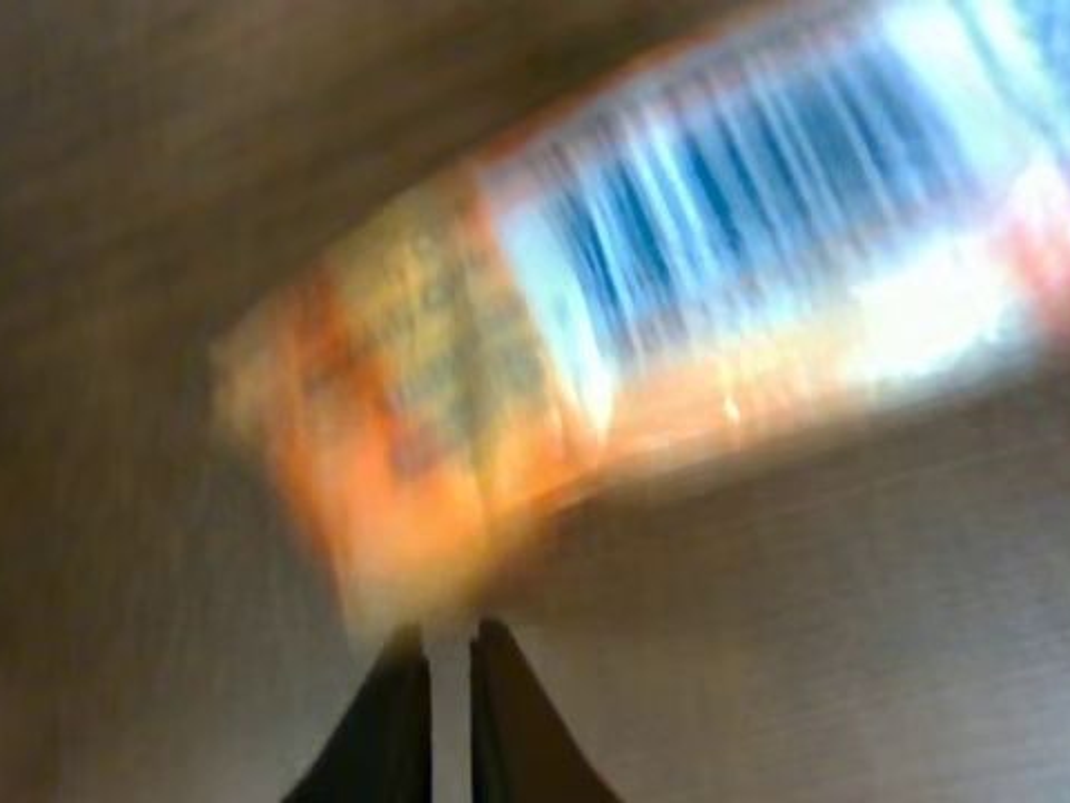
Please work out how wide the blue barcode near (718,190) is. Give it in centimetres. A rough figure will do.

Probably around 3cm.

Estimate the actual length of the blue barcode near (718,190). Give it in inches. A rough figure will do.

I make the blue barcode near (718,190) about 2in.

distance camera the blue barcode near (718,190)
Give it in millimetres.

The camera is 98mm from the blue barcode near (718,190).

